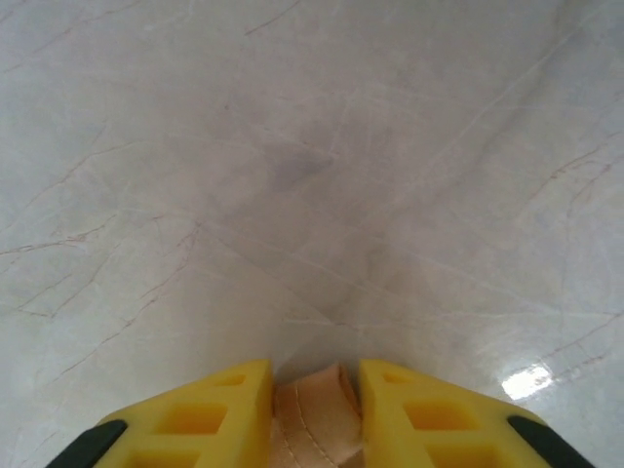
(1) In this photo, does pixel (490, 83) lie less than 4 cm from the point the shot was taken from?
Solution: No.
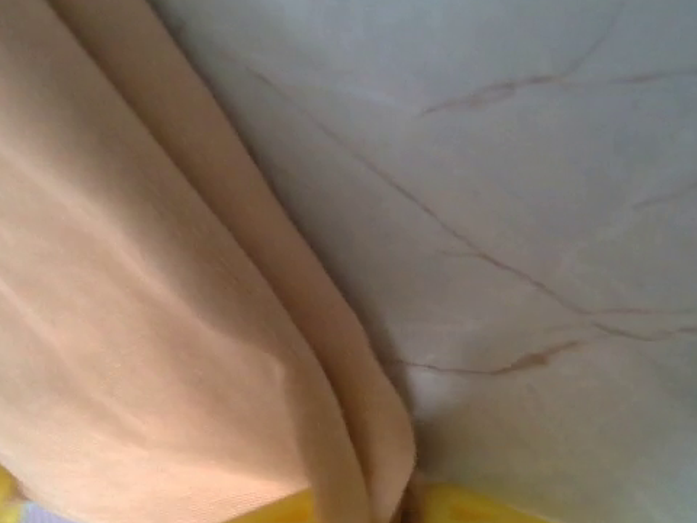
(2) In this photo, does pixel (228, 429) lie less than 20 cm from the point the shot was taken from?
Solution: Yes.
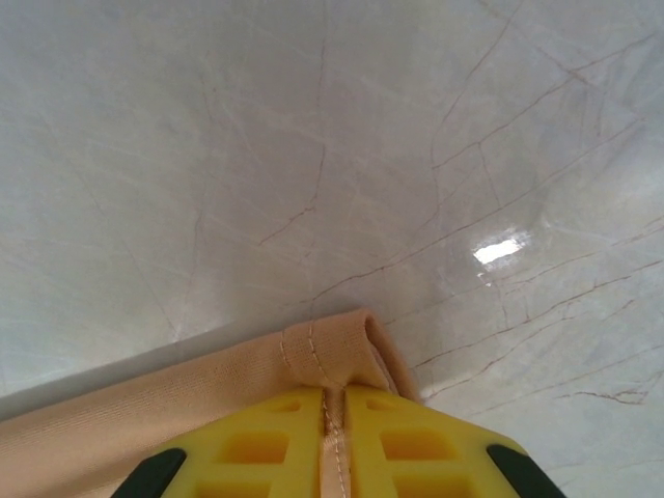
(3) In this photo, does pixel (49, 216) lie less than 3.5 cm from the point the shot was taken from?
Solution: No.
